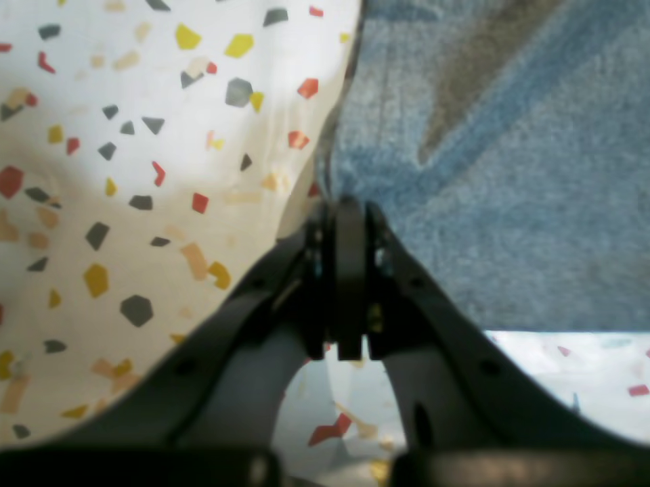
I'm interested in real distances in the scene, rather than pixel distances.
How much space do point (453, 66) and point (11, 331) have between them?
0.232m

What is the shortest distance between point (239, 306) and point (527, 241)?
0.130m

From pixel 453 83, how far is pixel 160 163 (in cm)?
13.7

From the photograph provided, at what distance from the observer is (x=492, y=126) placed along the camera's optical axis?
6.14 inches

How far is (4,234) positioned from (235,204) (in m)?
0.108

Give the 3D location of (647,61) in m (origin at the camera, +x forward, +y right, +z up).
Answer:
(0.155, 0.143, 0.081)

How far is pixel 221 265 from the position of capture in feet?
0.565

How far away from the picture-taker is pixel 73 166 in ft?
0.579

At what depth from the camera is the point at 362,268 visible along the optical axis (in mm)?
96

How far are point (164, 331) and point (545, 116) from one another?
0.196 m

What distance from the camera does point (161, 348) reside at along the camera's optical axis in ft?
0.561

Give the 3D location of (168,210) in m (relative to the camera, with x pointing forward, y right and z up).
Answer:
(0.174, -0.072, 0.015)

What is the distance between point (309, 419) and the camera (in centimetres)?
16.6

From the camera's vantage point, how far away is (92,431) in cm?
5.1

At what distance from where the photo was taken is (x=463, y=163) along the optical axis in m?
0.155

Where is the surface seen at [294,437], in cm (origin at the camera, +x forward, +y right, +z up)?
(16.5, -1.3, -8.8)

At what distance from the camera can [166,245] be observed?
17.4 cm

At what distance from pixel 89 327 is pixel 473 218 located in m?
0.179
